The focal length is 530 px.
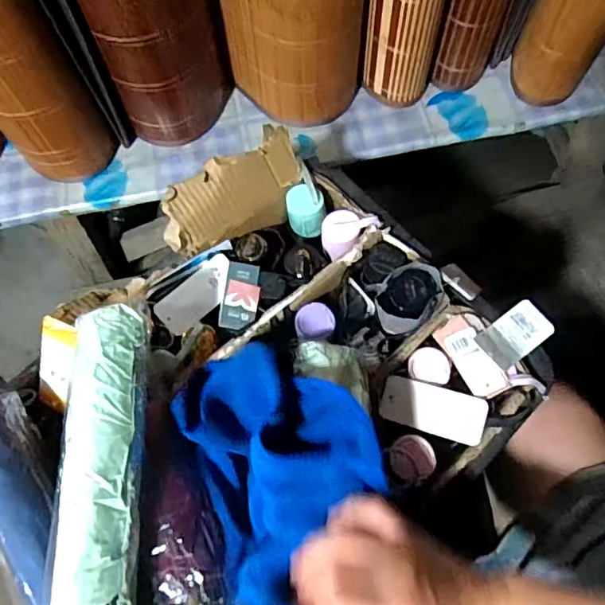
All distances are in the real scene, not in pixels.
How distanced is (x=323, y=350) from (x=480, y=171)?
2.915 ft

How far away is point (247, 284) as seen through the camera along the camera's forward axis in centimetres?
52.6

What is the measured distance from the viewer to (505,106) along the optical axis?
2.409 feet

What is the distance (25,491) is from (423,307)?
0.36 meters

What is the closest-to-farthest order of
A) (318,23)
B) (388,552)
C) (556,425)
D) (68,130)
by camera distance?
(388,552)
(556,425)
(318,23)
(68,130)

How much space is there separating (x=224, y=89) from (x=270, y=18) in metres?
0.17

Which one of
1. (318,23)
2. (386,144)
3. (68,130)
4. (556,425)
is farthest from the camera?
(386,144)

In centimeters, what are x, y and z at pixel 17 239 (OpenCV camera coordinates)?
(-62.1, -13.8, 114.7)

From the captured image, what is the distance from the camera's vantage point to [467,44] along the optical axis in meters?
0.68

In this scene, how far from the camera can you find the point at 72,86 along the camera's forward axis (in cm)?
62.0

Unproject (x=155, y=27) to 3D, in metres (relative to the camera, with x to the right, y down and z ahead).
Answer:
(-0.159, -0.298, 0.570)

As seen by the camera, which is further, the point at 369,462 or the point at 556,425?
the point at 556,425

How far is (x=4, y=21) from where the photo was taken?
51.0 cm

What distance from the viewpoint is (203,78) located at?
2.234 ft

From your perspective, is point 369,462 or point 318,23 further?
point 318,23

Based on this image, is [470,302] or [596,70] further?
[596,70]

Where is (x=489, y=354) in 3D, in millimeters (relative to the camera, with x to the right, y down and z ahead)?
(167, 46, 467)

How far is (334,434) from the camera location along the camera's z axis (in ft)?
1.28

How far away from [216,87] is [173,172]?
13.1cm

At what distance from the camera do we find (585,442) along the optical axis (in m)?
0.50

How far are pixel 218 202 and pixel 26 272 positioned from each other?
0.76 metres

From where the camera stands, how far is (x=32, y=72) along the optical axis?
56.9 centimetres

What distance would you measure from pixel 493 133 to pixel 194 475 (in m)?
0.59
